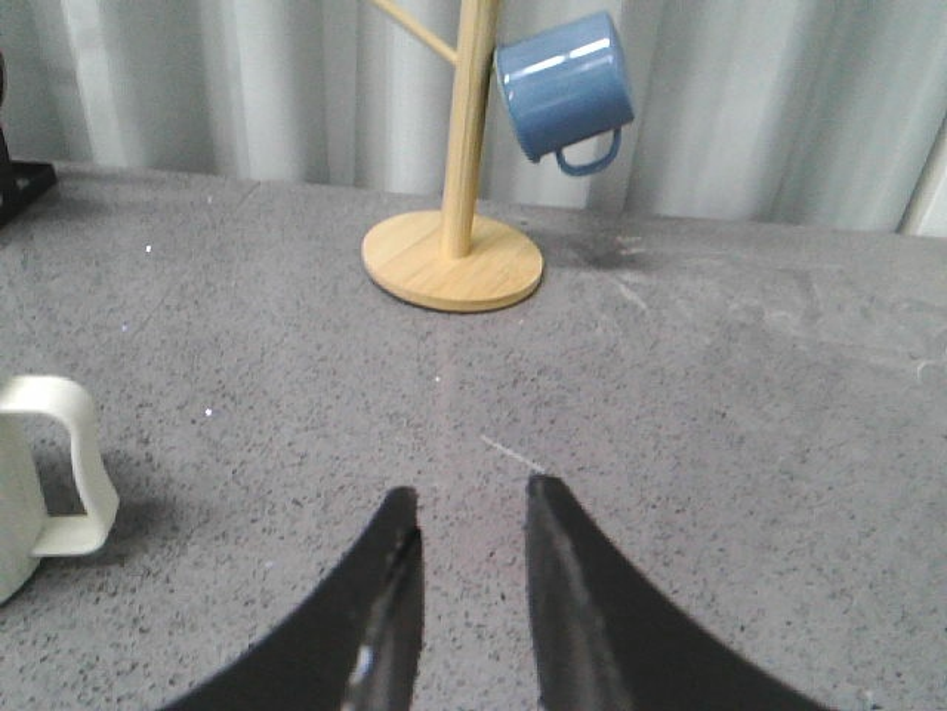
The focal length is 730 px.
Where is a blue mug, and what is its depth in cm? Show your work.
Location: (563, 89)
Endpoints: (510, 123), (627, 81)
Size in pixels = √((627 − 510)² + (123 − 81)²) = 124 px
Physical size ≈ 6.8 cm
Distance = focal length × physical size ÷ size in pixels = 730 × 6.8 ÷ 124 = 40.0 cm
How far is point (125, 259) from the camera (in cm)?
49.0
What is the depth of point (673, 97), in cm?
61.3
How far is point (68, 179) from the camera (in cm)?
58.8
